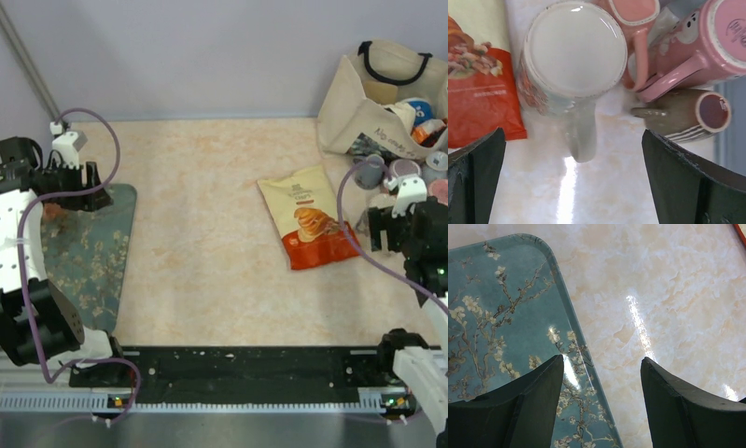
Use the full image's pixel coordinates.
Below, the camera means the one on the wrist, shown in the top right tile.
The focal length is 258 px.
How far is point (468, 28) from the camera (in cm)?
27.5
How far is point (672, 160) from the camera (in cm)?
10.2
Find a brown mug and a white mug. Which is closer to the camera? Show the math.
Brown mug: at (684, 113), depth ≈ 26.1 cm
White mug: at (575, 57), depth ≈ 17.5 cm
Comparison: 17.5 < 26.1
Closer to the camera: white mug
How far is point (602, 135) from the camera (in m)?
0.32
